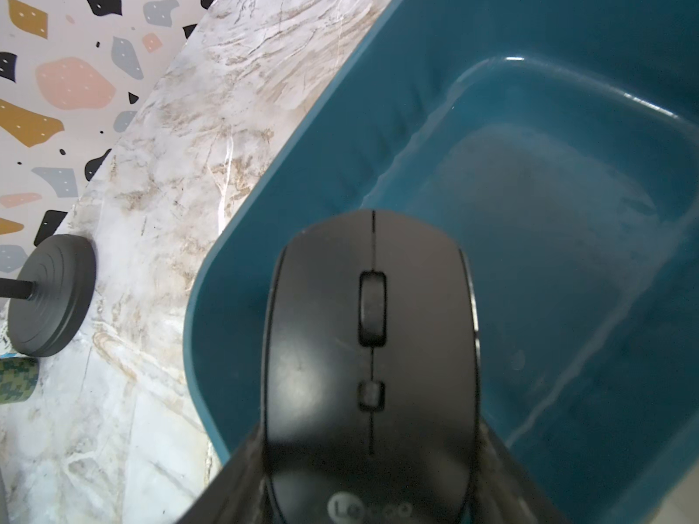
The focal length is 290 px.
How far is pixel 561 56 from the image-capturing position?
5.74 inches

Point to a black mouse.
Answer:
[370,363]

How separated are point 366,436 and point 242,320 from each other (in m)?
0.11

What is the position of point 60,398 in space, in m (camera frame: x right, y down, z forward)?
(-0.261, 0.116, 0.287)

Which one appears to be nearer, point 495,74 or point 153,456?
point 495,74

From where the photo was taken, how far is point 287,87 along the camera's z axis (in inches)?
9.73

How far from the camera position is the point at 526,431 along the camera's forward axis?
0.13 metres

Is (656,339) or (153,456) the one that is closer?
(656,339)

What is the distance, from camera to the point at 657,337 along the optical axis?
10.6cm

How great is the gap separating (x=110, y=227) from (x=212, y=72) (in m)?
0.18

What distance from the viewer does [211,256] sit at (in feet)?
0.47

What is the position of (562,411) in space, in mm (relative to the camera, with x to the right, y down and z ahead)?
(93, 61, 121)

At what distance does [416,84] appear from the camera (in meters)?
0.15

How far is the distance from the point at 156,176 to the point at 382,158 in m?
0.24

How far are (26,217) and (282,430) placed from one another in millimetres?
508

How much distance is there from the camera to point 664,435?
0.07 meters

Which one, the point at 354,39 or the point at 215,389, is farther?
the point at 354,39

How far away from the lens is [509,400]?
0.434ft
